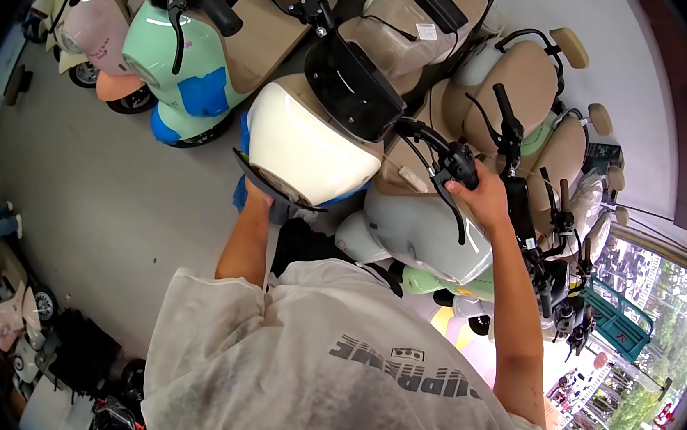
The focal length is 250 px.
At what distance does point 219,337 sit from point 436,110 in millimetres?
1186

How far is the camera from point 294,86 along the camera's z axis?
453 mm

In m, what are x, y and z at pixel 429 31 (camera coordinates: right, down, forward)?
(0.274, -0.594, 0.622)

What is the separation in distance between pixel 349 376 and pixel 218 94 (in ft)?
2.481

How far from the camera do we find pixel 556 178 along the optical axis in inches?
32.09

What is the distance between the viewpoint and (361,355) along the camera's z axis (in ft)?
0.790

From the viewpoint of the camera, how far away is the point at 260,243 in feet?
1.575

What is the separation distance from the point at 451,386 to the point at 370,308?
176 mm

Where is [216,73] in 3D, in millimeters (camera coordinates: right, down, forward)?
(-338, -380, 535)

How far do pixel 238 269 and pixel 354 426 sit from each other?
1.012ft

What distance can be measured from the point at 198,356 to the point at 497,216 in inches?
18.96

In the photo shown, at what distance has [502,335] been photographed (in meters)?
0.323

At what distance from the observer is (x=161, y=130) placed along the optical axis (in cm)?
80.6

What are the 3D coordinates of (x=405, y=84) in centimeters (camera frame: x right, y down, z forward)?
(24.8, -53.1, 90.9)

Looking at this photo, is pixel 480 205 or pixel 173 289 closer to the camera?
pixel 173 289

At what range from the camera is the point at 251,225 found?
1.625ft

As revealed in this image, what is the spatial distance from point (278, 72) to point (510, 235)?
1146mm

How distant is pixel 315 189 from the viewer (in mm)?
567

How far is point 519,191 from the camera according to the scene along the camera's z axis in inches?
20.84
